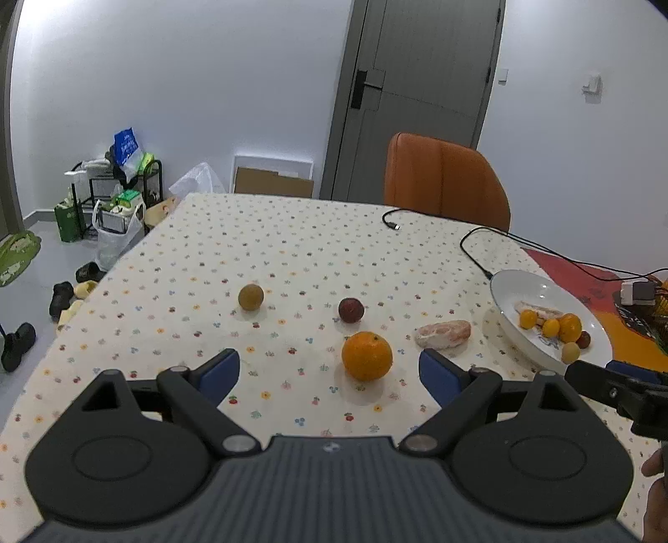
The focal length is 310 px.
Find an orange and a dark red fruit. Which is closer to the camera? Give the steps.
Orange: pixel (366, 355), depth ≈ 23.9 cm
Dark red fruit: pixel (351, 310), depth ≈ 30.7 cm
Compare the depths: 23.9 < 30.7
Closer to the camera: orange
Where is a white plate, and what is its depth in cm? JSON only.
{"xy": [514, 288], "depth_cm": 39.0}
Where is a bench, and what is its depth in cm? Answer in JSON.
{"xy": [292, 251], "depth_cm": 41.9}
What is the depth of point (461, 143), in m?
1.643
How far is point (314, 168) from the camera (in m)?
1.717
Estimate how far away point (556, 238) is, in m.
1.022
